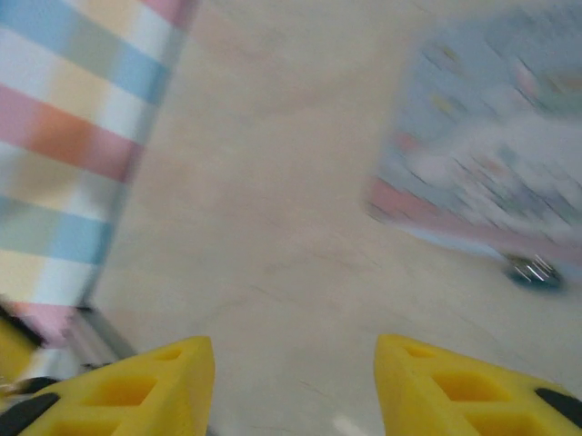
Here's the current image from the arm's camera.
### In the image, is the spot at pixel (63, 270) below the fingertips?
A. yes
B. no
B

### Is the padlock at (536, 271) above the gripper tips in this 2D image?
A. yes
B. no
A

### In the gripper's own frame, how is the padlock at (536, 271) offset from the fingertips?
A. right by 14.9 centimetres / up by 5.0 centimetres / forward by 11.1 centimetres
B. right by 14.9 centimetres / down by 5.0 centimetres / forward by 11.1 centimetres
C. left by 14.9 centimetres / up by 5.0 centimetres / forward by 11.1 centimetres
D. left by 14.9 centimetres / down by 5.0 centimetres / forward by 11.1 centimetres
B

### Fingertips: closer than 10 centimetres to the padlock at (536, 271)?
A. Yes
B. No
B

